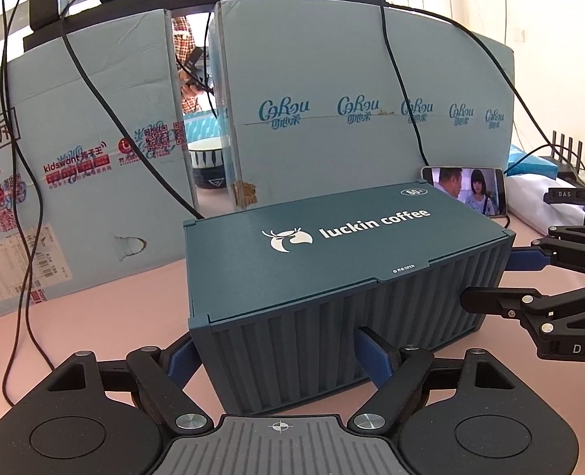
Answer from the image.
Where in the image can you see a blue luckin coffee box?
(346, 279)
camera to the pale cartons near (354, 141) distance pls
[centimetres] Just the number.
33.9
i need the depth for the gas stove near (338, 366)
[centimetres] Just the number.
No gas stove visible.
